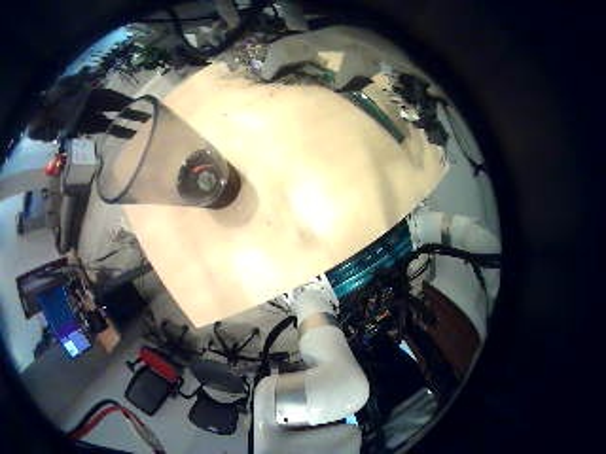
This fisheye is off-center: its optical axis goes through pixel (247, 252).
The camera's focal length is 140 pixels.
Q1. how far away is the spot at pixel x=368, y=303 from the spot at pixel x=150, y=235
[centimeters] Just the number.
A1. 77.8

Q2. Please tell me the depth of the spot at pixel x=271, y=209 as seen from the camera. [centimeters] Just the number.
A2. 31.1

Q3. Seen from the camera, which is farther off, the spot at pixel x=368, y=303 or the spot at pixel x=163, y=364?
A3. spot at pixel x=163, y=364

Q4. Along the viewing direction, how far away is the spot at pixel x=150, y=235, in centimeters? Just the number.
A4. 39.7

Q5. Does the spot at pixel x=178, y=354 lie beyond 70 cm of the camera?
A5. yep

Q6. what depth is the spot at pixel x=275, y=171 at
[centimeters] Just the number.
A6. 28.8

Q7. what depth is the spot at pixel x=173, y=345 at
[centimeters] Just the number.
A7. 156.7

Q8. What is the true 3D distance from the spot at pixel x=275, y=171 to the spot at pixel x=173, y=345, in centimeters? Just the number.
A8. 221.6

